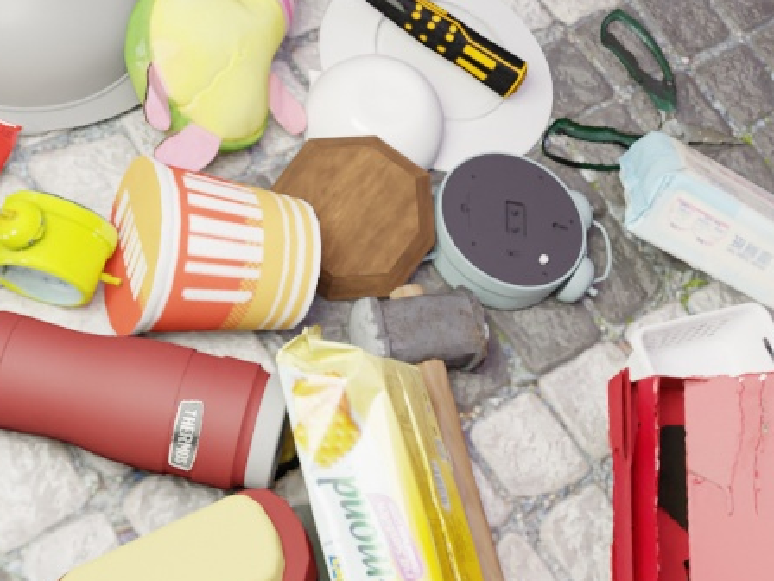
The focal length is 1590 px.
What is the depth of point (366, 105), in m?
1.216
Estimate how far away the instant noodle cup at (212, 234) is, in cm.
110.9
